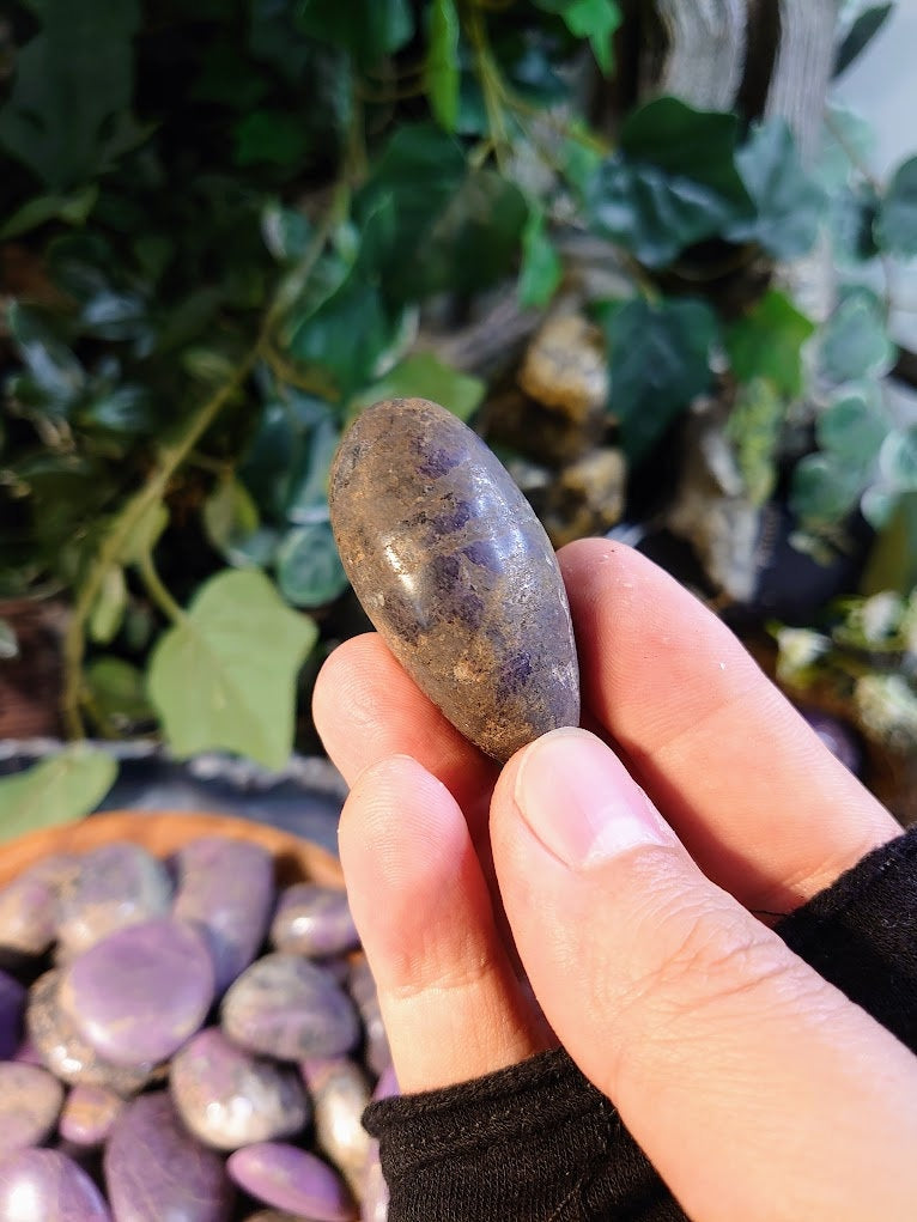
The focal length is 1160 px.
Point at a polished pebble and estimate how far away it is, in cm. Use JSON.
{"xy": [139, 991], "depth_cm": 19.8}
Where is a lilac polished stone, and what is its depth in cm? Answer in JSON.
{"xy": [225, 898], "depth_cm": 21.9}
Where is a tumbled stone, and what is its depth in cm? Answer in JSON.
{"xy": [456, 575], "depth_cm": 14.4}
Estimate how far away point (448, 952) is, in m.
0.153
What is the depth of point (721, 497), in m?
0.287
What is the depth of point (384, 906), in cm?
14.8
